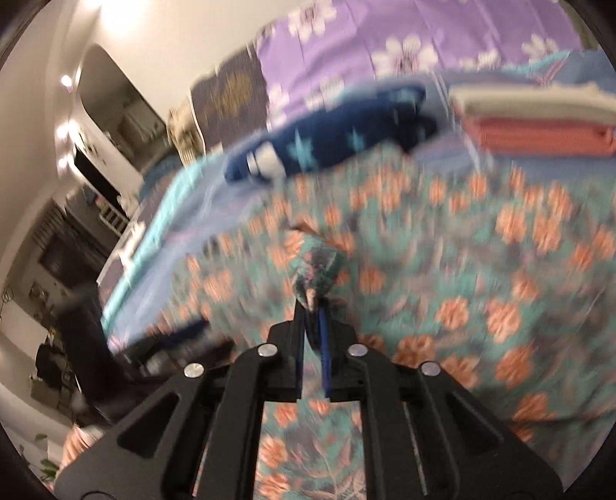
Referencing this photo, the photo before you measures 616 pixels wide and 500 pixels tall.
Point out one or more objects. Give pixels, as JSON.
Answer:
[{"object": "garment", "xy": [315, 265]}]

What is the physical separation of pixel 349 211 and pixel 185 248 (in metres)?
0.444

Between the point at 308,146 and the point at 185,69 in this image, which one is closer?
the point at 308,146

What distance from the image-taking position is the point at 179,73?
1030mm

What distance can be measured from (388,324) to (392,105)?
230 millimetres

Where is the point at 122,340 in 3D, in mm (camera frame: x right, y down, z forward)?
(-415, 216, 375)

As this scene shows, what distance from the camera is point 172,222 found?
1.929ft

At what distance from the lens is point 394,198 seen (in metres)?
0.190

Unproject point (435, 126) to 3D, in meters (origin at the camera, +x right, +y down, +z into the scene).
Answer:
(0.192, -0.178, 0.289)

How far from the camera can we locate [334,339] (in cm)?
9.0

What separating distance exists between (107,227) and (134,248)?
12.560ft

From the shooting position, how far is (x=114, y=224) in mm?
3141

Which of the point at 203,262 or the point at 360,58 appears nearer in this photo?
the point at 203,262

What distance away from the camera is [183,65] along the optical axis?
983 mm

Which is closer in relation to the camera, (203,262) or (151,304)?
(203,262)

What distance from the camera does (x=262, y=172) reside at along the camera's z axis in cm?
36.8

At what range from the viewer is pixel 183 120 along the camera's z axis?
107.9cm

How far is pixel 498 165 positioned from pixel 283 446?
0.265 m
